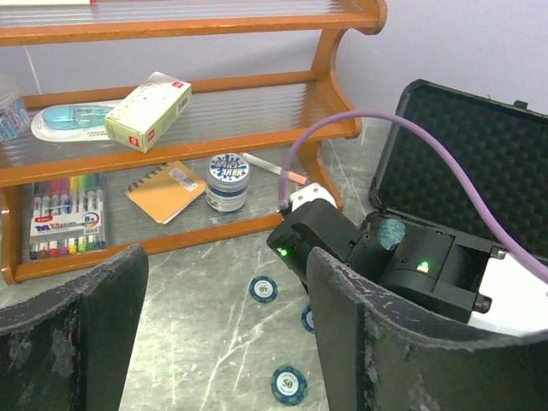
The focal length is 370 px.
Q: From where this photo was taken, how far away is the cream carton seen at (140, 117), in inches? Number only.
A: 16.9
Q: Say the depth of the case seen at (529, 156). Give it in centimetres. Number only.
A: 55.6
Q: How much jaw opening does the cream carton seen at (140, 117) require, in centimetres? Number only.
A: 6.4
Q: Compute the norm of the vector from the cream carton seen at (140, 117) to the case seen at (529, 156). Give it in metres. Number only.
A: 0.571
